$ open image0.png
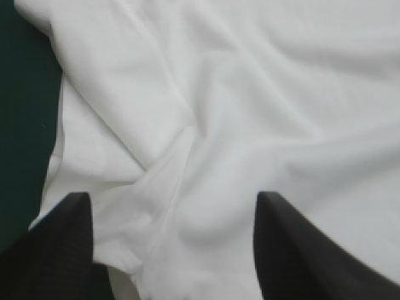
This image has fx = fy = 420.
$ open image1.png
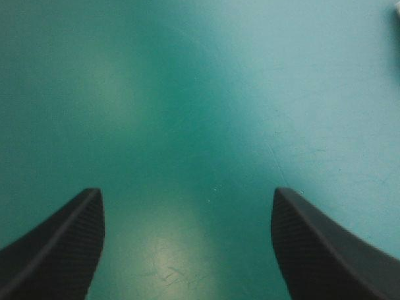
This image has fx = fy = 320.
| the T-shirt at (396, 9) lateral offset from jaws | Right: 8.1 in |
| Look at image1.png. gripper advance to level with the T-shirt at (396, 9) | 9.4 in |
